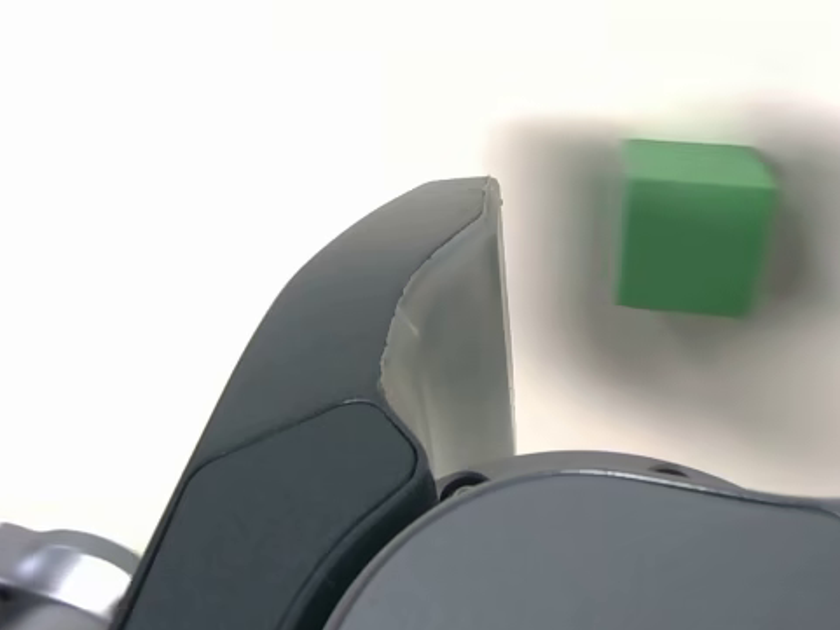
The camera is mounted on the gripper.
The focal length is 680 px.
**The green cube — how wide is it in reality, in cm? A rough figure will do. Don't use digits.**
four centimetres

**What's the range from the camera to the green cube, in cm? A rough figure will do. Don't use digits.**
eighteen centimetres

